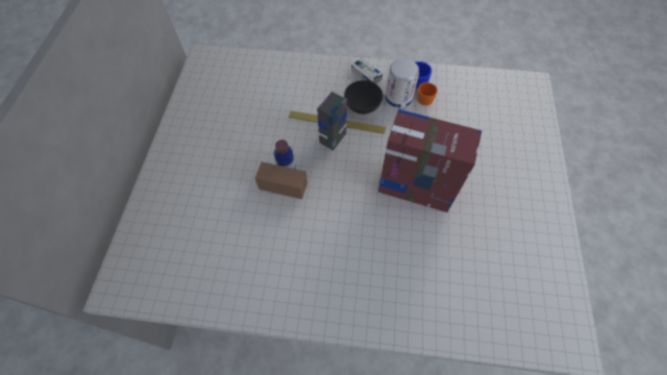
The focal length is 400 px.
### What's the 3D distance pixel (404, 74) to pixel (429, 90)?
5.1 in

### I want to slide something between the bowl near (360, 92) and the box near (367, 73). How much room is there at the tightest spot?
0.8 in

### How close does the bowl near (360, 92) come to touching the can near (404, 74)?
0.5 in

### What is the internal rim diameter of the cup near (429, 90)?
1.8 in

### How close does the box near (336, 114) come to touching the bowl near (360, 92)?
2.1 in

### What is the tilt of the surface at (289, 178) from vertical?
90 degrees

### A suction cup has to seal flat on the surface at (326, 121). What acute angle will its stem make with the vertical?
90 degrees

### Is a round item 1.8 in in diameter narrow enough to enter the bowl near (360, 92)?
Yes

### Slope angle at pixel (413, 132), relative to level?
0 degrees

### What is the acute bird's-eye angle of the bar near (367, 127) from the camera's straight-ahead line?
76 degrees

